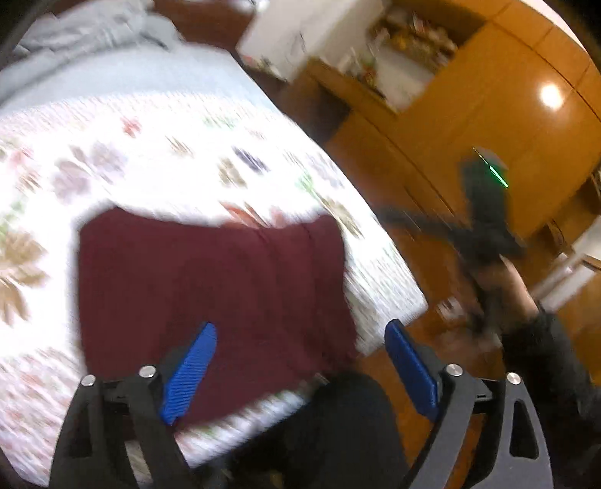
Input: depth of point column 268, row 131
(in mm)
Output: About 621 mm.
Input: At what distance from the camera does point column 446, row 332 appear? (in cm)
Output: About 150.5 cm.
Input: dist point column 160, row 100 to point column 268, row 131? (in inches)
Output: About 13.2 in.
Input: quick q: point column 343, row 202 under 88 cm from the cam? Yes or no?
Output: Yes.
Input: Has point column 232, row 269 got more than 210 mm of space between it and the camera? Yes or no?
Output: Yes.
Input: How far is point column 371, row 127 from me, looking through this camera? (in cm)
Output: About 156.8 cm.
